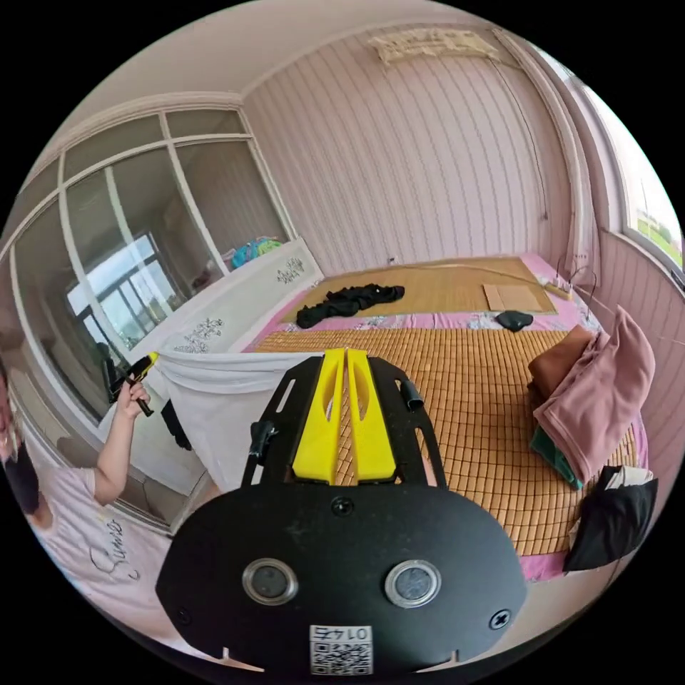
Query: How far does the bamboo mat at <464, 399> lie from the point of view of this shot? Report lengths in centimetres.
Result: 55.6 centimeters, roughly.
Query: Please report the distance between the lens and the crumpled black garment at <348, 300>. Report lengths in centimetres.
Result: Approximately 128.4 centimeters.
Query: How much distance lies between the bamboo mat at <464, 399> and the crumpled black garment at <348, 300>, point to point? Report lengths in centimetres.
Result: Estimated: 94.1 centimeters.
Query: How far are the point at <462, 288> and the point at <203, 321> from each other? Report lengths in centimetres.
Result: I get 166.6 centimeters.
